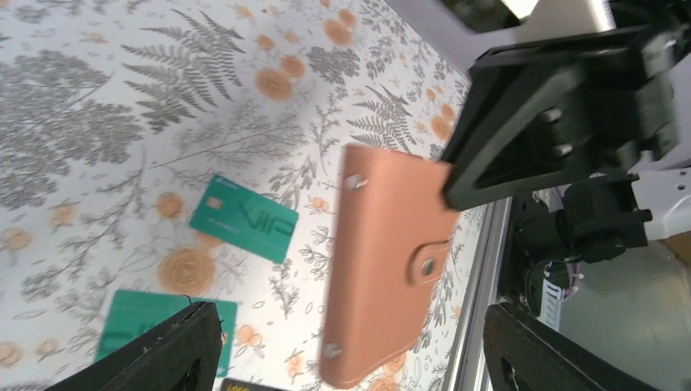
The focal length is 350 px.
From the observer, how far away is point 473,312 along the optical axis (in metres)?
0.41

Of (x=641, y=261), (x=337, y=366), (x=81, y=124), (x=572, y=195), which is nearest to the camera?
(x=337, y=366)

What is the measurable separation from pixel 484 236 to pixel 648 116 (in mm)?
329

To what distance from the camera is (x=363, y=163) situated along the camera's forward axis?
0.456 feet

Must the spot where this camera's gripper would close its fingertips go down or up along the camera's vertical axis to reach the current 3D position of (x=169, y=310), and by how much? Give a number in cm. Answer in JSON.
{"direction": "down", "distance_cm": 5.0}

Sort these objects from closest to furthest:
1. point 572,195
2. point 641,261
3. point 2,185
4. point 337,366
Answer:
point 337,366 → point 2,185 → point 572,195 → point 641,261

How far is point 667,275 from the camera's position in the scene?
719 millimetres

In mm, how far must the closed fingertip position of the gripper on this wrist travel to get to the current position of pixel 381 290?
62

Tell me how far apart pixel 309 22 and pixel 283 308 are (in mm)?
350

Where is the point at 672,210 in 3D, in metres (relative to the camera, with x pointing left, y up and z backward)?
(-0.322, -0.016, -0.345)

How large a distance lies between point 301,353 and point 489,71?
251 millimetres

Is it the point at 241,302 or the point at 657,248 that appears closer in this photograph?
the point at 241,302

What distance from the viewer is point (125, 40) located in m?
0.31

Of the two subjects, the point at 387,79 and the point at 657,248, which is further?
the point at 657,248

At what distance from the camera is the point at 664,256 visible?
2.456 feet

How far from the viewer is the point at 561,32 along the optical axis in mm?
175

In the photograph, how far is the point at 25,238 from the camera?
22.8cm

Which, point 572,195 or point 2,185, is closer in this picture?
point 2,185

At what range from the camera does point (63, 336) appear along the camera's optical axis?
21.9 cm

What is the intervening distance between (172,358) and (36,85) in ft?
0.98

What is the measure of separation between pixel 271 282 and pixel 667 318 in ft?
2.49

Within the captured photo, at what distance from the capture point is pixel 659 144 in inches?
6.40

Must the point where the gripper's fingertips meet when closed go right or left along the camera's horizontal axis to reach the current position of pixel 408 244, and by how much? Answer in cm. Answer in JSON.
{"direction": "right", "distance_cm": 2.7}

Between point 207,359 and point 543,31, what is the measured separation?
0.683 ft

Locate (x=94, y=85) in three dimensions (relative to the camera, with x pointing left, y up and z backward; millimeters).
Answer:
(206, 89, -285)

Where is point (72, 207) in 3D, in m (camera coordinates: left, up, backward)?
(0.194, -0.009, -0.247)

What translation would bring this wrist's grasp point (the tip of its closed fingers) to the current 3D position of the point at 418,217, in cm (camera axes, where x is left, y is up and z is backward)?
(-3.2, 2.3, -7.1)
